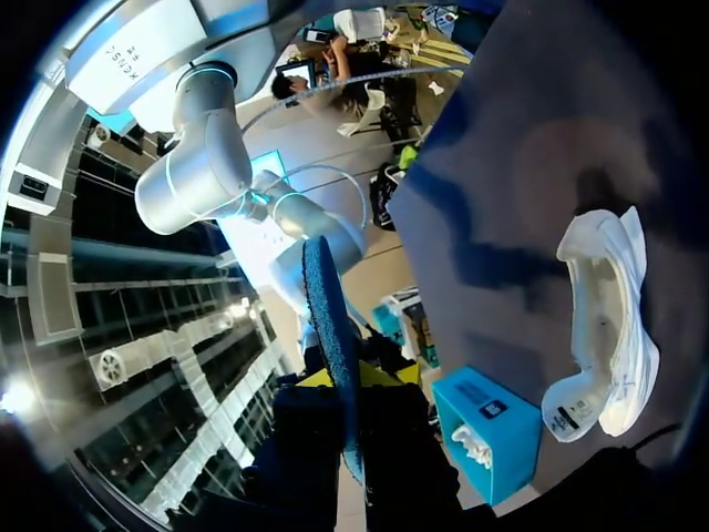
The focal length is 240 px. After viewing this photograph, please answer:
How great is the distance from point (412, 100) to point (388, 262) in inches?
61.45

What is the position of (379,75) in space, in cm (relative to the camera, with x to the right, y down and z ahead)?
(4.9, -35.7, 31.5)

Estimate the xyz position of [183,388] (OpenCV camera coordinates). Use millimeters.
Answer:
(-3277, 2263, 3245)

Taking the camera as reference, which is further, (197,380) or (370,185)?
(197,380)

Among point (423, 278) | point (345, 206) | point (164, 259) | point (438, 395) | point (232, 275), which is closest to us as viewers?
point (438, 395)

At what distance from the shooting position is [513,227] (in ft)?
1.05

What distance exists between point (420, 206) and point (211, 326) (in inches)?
212.07

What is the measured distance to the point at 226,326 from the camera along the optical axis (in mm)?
5166

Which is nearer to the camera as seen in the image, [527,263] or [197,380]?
[527,263]

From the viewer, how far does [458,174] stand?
41.7cm

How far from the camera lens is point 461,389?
1.777 feet

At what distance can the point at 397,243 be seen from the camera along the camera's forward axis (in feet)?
7.54

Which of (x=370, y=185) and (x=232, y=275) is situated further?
(x=232, y=275)

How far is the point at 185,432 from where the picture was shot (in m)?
2.71

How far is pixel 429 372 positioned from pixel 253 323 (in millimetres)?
5873

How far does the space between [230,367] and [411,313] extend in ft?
16.55

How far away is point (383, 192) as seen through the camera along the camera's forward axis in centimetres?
156.9

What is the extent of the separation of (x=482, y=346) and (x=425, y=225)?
387mm

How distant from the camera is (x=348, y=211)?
7.121 feet

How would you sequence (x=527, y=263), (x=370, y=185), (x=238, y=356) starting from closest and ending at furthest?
(x=527, y=263), (x=370, y=185), (x=238, y=356)

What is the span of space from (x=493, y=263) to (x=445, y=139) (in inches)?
10.69

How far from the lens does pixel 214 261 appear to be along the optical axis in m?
5.40

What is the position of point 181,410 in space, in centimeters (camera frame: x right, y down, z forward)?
(-323.1, 262.1, 294.3)
